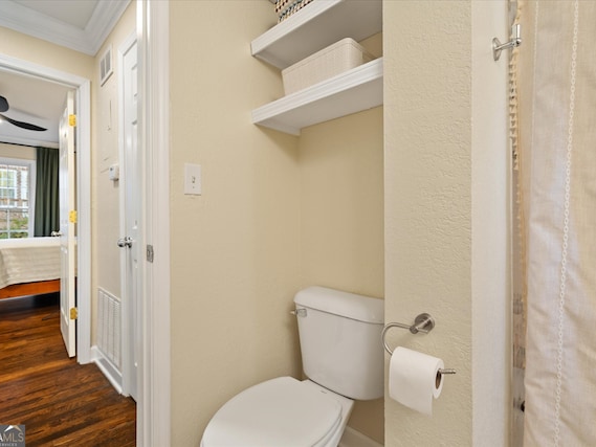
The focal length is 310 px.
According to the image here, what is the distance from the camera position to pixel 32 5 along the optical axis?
195 cm

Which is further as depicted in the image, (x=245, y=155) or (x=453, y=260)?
(x=245, y=155)

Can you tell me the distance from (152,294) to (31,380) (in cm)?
171

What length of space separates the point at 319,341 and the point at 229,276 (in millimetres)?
441

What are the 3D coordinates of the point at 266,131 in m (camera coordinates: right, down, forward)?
(-0.14, -0.41, 1.39)

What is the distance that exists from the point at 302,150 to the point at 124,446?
5.38ft

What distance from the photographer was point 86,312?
2233 mm

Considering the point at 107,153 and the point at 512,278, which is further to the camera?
the point at 107,153

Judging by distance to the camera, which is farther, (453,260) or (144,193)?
(144,193)

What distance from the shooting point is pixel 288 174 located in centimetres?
149

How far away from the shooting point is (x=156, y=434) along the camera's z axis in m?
1.06

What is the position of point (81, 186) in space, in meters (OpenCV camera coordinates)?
(-1.57, -0.26, 2.23)

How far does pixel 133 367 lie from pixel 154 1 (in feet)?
5.94

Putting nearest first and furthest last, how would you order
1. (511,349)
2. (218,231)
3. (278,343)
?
(511,349) < (218,231) < (278,343)

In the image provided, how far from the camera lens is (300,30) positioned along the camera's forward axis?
1201 millimetres

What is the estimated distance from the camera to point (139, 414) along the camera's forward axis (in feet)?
3.70

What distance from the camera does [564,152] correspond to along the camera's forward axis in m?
0.77

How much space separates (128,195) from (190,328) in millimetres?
1008

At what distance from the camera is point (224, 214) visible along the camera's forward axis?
1.24 m

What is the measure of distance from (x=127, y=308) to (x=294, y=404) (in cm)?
118

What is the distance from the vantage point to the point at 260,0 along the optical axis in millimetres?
1407

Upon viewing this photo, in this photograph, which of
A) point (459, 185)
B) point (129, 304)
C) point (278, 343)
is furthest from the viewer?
point (129, 304)

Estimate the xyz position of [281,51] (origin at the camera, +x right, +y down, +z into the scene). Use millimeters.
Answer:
(-75, -746, 1353)
